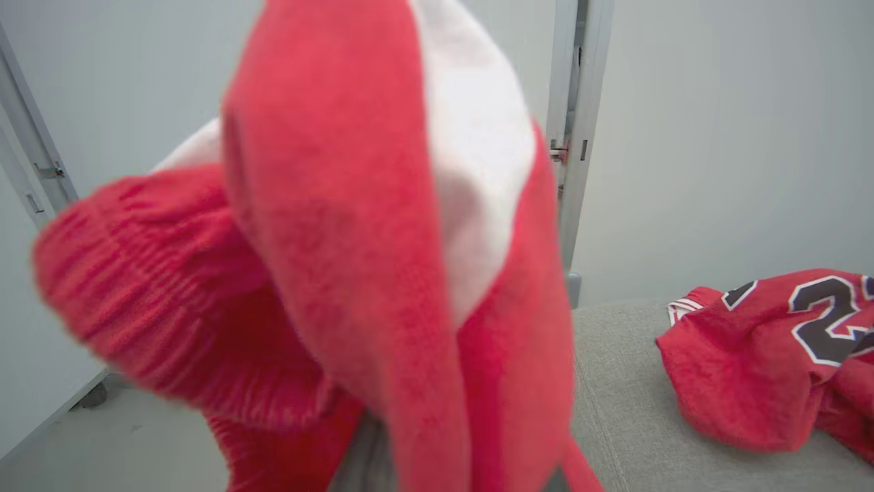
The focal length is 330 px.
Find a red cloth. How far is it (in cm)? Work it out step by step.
Position in the image: (769, 352)
Edge pixels: (765, 279), (765, 452)
Size in pixels = 452 - 279 = 173 px
True size ≈ 11.6 cm
Depth = focal length * true size / size in pixels = 330 * 11.6 / 173 = 22.1 cm
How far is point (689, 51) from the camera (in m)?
0.498
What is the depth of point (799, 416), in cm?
19.5
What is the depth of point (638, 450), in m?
0.254
